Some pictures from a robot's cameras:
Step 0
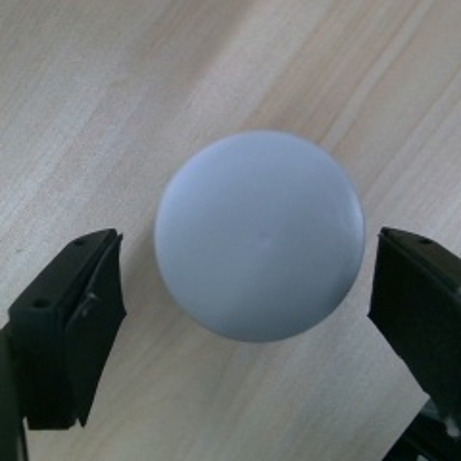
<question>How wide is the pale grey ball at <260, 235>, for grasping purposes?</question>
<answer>Approximately 4.2 cm.</answer>
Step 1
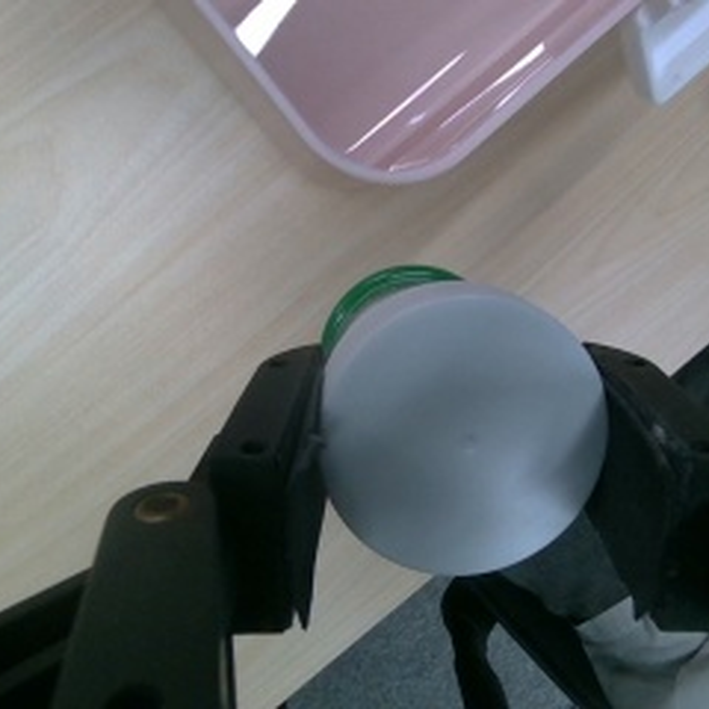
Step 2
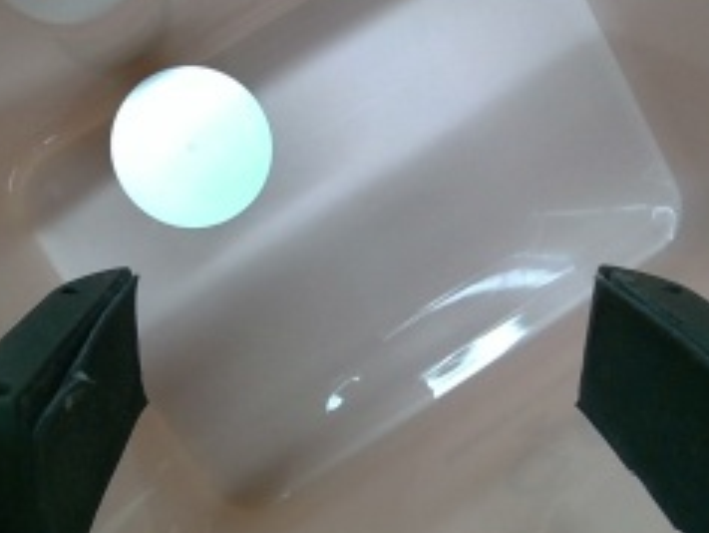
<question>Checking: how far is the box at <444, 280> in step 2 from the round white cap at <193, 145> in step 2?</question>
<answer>They're about 11.2 cm apart.</answer>
